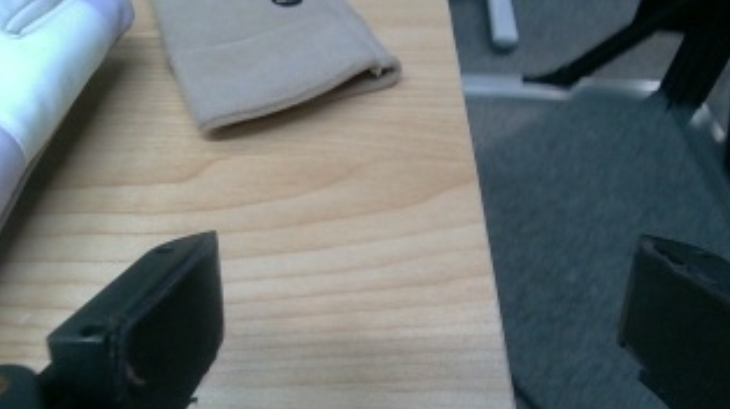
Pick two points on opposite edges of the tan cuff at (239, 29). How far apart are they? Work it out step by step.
Physical span ≈ 8.3 cm
Edge pixels: (166, 49), (344, 2)
Apparent span = √((344 − 166)² + (49 − 2)²) = 184 px
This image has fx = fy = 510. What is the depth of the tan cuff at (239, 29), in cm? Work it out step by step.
Depth = focal length × physical span ÷ apparent span = 510 × 8.3 ÷ 184 = 23.0 cm
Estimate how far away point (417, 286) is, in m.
0.143
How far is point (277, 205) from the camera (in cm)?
16.3
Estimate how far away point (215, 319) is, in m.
0.090
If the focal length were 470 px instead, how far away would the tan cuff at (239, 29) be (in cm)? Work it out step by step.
Depth = focal length × physical span ÷ apparent span = 470 × 8.3 ÷ 184 = 21.2 cm
